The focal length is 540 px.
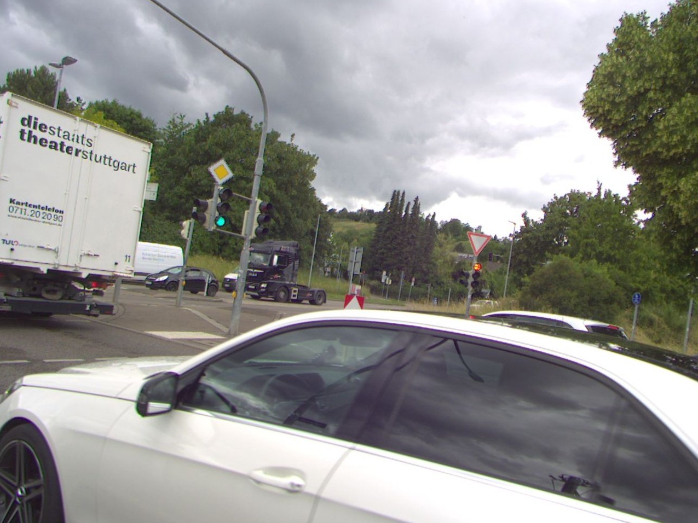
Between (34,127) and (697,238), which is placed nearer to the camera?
(34,127)

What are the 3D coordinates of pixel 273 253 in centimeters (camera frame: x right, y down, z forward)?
(-451, -44, 3333)

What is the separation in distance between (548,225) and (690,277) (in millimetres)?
33365

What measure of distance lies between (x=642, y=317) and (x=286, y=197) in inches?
1630

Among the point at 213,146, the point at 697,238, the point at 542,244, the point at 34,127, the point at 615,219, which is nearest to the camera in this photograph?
the point at 34,127

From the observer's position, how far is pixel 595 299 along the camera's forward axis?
2531cm

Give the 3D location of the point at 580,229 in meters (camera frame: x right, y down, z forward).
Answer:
(15.86, -2.12, 36.07)

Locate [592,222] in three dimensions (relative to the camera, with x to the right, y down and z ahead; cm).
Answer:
(1583, -243, 3421)

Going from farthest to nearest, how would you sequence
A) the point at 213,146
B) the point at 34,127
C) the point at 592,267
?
the point at 213,146
the point at 592,267
the point at 34,127

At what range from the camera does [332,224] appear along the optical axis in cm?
7348

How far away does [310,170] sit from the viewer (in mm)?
61591

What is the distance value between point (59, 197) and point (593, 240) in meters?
30.1

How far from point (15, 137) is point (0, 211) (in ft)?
3.67

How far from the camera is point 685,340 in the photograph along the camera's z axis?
23373 mm

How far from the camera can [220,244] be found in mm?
57290

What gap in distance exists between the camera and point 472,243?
1769cm

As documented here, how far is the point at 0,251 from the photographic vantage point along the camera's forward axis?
8.66 meters

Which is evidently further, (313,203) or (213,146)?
(313,203)

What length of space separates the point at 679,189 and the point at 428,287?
2717 inches

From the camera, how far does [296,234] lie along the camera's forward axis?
67233mm

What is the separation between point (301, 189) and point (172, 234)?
15.7 m

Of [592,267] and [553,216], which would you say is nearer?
[592,267]

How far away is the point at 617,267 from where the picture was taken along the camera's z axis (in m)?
31.9
